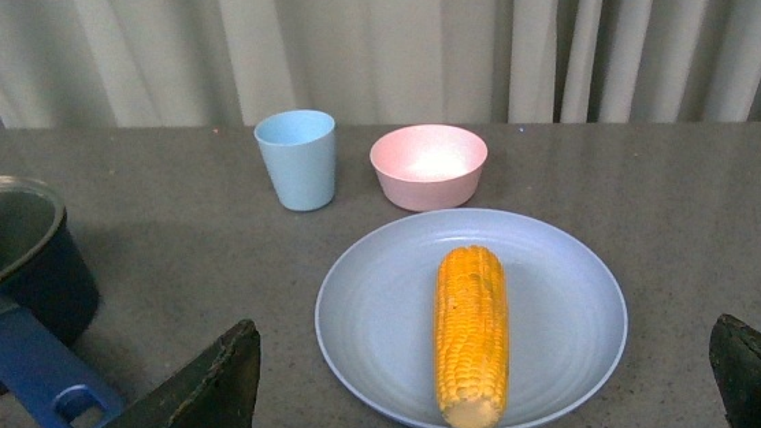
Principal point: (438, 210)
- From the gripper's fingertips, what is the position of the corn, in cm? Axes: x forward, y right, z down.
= (27.1, 1.4, 3.1)
